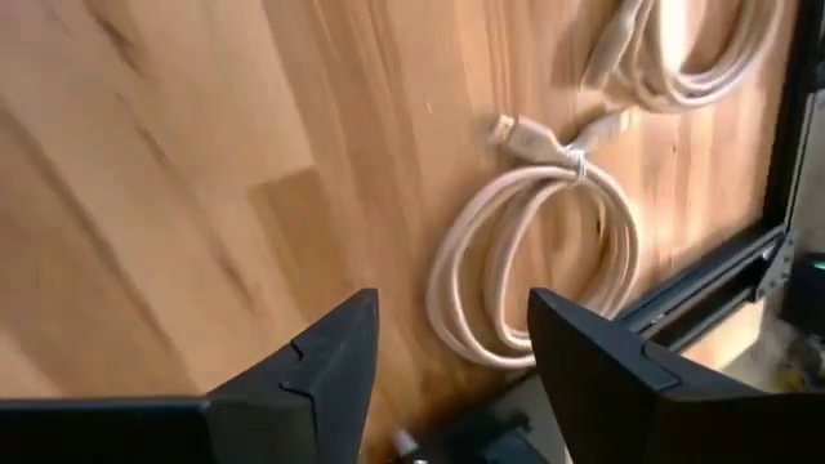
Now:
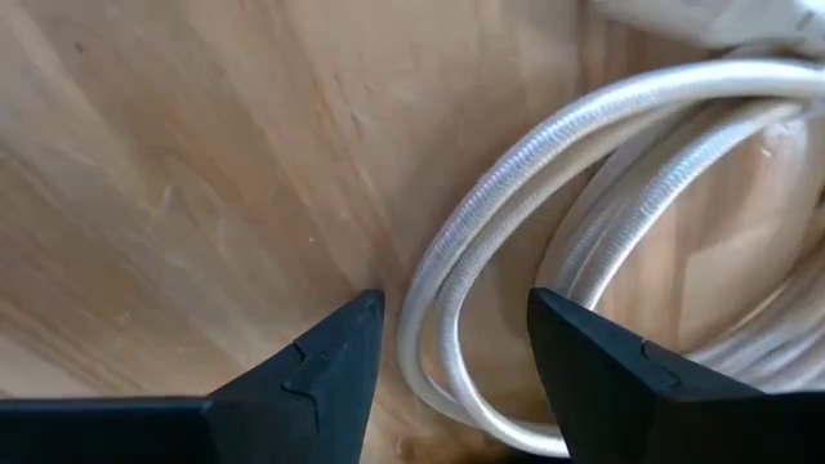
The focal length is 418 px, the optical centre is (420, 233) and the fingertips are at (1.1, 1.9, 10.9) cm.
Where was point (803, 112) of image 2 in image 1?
[568, 185]
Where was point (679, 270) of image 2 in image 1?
[547, 261]
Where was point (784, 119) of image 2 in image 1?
[562, 188]
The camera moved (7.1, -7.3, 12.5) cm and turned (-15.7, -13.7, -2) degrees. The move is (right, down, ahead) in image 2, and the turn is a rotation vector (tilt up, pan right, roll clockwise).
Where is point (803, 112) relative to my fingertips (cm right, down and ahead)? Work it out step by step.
Same point in image 1: (568, 185)
Lens distortion: small
Without the rotation = (568, 185) rotated by (15.7, 13.7, 2) degrees = (716, 55)
Parallax in x = 716 − 803 = -87 px
Pixels from centre = 716 − 420 = 296 px
Depth = (focal length × move right − pixels from centre × move ahead) ÷ parallax = (418 × 7.1 − 296 × 12.5) ÷ (-87) = (2967.8 − 3700) ÷ (-87) = -732.2 ÷ (-87) = 8.4 cm
Right of the camera = (x − centre x) × depth ÷ focal length = (803 − 420) × 8.4 ÷ 418 = 7.7 cm
Down from the camera = (y − centre y) × depth ÷ focal length = (112 − 233) × 8.4 ÷ 418 = -2.4 cm
From the fingertips = (right, down, depth) − fingertips = (7.7, -2.4, 8.4) − (1.1, 1.9, 10.9) = (6.6, -4.3, -2.5) cm
Would closing now pinch that exact spot? no
